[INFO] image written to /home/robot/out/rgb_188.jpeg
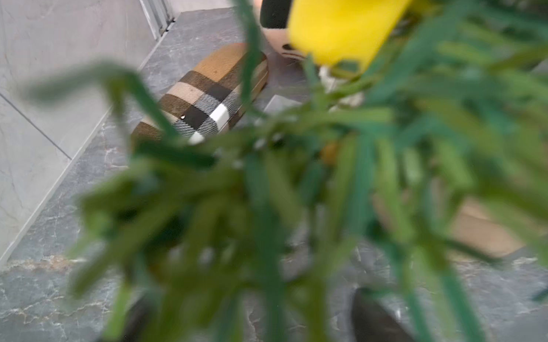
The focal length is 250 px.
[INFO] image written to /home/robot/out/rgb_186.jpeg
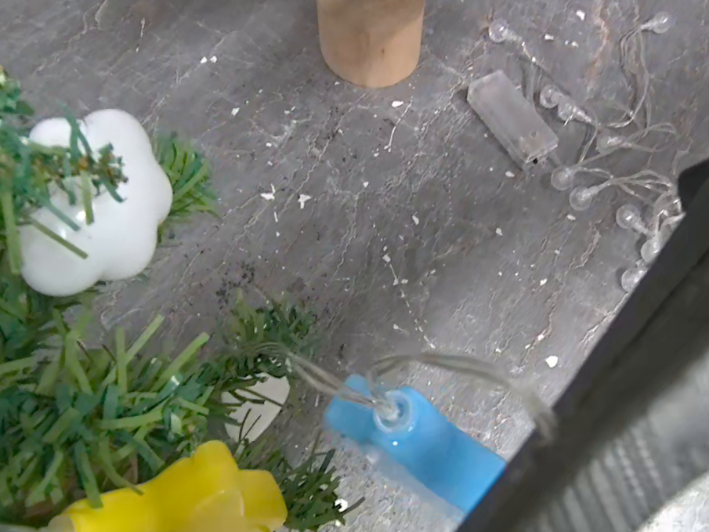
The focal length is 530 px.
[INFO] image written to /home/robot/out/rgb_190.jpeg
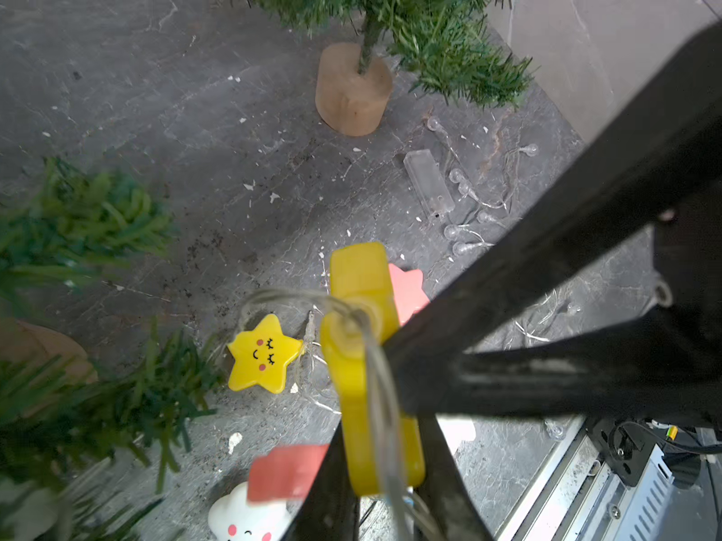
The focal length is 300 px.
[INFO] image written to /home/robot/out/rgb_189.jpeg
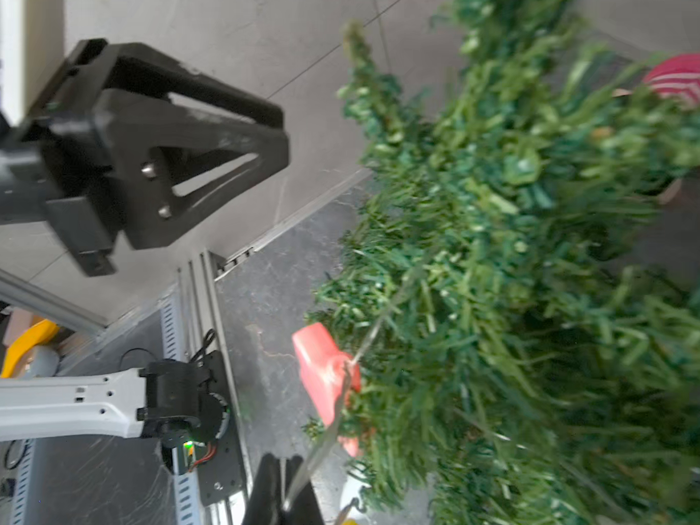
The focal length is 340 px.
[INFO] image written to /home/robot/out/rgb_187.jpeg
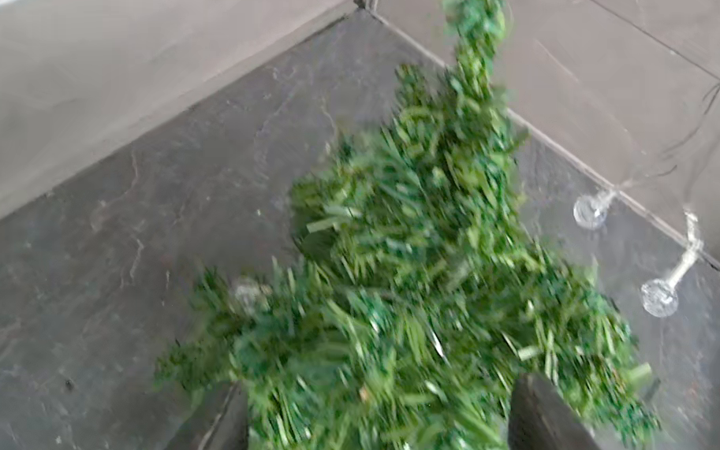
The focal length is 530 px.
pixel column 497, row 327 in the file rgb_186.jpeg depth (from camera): 13.5 in
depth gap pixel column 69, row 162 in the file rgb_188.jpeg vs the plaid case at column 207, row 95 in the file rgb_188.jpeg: 3.5 in
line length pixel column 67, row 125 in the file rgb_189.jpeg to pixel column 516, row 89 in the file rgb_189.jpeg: 5.7 in
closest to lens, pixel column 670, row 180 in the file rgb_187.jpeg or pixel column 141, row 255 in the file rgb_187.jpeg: Pixel column 141, row 255 in the file rgb_187.jpeg
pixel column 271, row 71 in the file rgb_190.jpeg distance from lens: 13.9 in
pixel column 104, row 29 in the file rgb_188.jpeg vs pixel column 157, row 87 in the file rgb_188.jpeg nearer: Pixel column 157, row 87 in the file rgb_188.jpeg
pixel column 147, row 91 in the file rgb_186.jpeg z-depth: 17.2 in
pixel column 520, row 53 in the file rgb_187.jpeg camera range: 30.1 in
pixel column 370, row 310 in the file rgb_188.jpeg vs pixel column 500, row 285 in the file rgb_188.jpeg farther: Pixel column 500, row 285 in the file rgb_188.jpeg
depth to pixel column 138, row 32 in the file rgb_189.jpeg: 15.3 in
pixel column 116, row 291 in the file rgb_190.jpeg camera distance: 10.0 in
